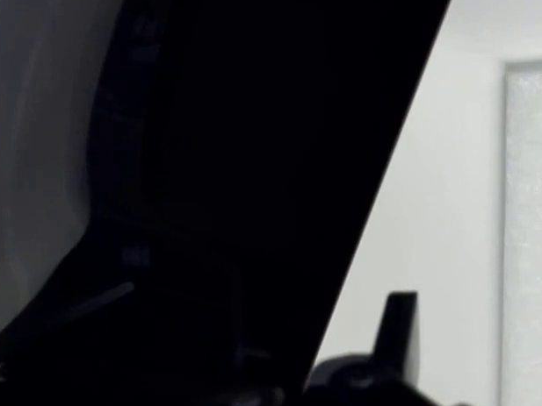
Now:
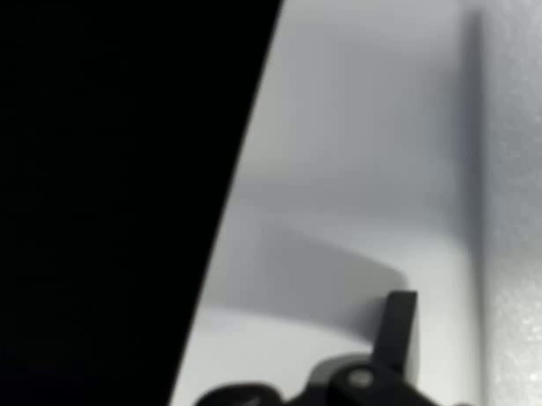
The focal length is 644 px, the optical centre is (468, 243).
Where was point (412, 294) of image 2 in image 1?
on the gripper
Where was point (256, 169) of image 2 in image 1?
[408, 143]
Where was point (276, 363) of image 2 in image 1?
[408, 231]
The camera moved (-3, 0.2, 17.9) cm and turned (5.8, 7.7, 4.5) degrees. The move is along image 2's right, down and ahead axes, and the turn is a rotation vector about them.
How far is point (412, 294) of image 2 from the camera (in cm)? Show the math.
Same point in image 1: it moves with the camera, so can't triangulate
Estimated depth ~ 15.3 cm
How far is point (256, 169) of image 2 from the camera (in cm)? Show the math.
Same point in image 1: (408, 143)
Lens distortion: small
Without the rotation = (408, 143) rotated by (-5.8, -7.7, -4.5) degrees = (315, 216)
Shift in x = 315 - 256 = 59 px
Pixels from centre = 315 - 468 = -153 px
Depth = (focal length * move right - pixels from centre * move ahead) / shift = (644 * (-3) - (-153) * 17.9) / 59 = (-1932 - (-2738.7)) / 59 = 806.7 / 59 = 13.7 cm
